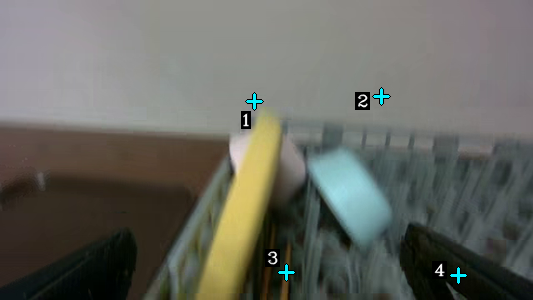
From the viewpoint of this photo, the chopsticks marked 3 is 0.283 m away.
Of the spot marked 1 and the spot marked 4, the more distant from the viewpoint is the spot marked 1.
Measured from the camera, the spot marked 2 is 0.571 m away.
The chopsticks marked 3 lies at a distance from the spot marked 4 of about 0.236 m.
